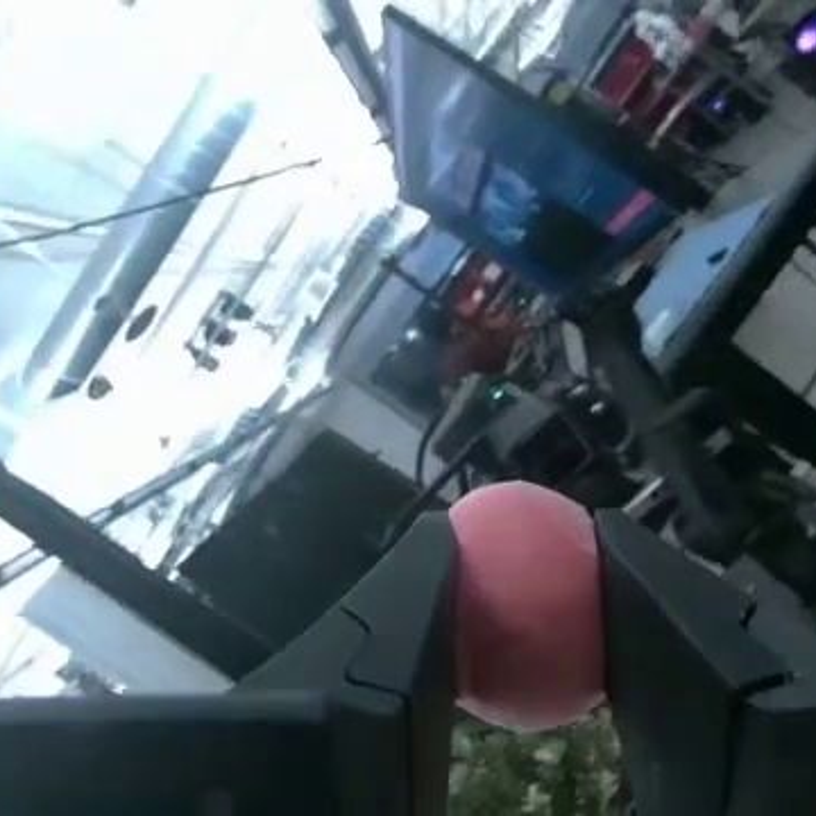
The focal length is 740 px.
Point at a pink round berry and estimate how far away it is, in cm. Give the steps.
Position in the image: (522, 601)
Edges: (523, 483), (532, 730)
Size in the image = sqrt((532 - 523)^2 + (730 - 483)^2) = 247 px
Actual size ≈ 3.2 cm
Depth = focal length * actual size / size in the image = 740 * 3.2 / 247 = 9.6 cm
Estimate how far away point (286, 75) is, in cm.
397.1
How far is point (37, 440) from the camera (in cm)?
356.2
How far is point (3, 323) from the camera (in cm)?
338.8
